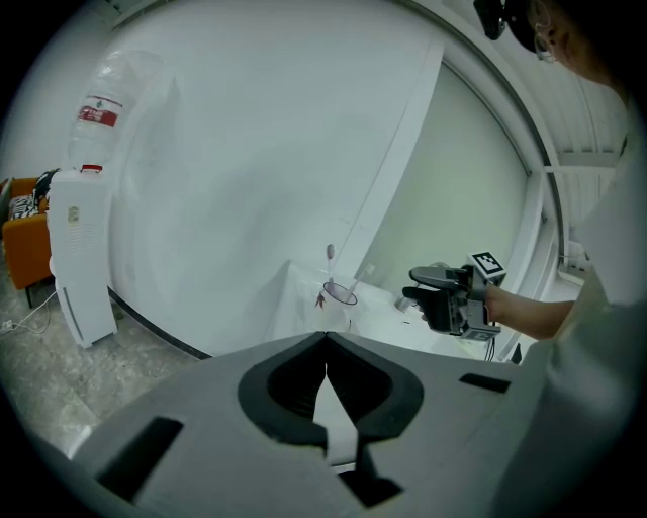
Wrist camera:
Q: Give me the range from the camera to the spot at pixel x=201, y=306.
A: about 556 millimetres
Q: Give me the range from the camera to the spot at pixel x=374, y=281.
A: about 777 millimetres
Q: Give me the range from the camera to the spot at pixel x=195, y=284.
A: about 530 millimetres
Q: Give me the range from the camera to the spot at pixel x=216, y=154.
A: about 414 millimetres
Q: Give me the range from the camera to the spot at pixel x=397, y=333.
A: about 547 millimetres
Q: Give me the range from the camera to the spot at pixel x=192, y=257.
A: about 501 millimetres
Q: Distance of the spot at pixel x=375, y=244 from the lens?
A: about 728 millimetres
